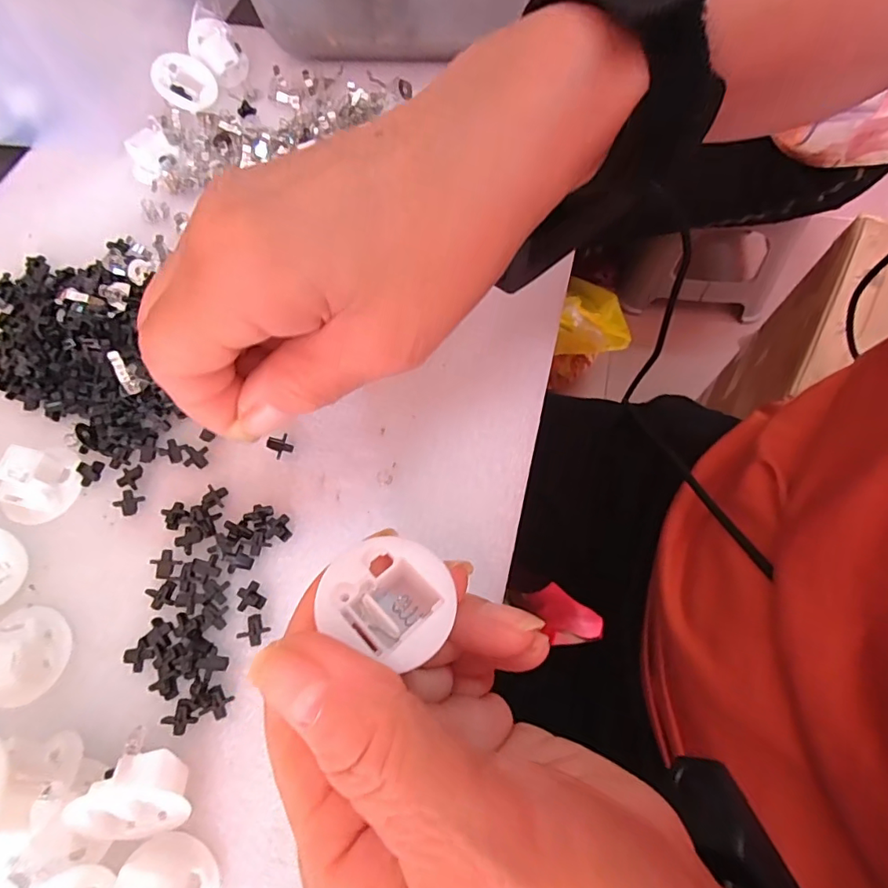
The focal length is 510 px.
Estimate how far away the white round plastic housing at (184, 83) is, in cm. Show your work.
Edges: (151, 83), (217, 83)
True size ≈ 3.7 cm
Size in pixels = 217 - 151 = 66 px
Depth = focal length * true size / size in pixels = 510 * 3.7 / 66 = 28.6 cm
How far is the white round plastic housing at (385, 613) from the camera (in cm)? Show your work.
Edges: (327, 566), (450, 632)
True size ≈ 3.5 cm
Size in pixels = sqrt((450 - 327)^2 + (632 - 566)^2) = 140 px
Depth = focal length * true size / size in pixels = 510 * 3.5 / 140 = 12.8 cm
